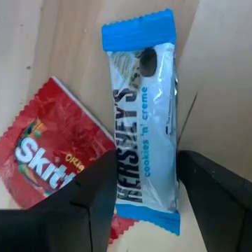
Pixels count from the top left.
What distance lies between the red candy pack near (53, 176) and the tips of the gripper?
~5.3 centimeters.
Which horizontal and vertical shift centers the end effector on the blue-and-silver candy bar near (144, 133)?
Left by 0.7 centimeters, then up by 1.9 centimeters.
Distance of the blue-and-silver candy bar near (144, 133) from the lens?
~9.5 centimeters.
